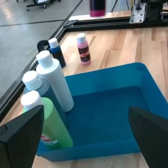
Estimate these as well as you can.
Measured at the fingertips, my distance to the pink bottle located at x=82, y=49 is 376 millimetres.
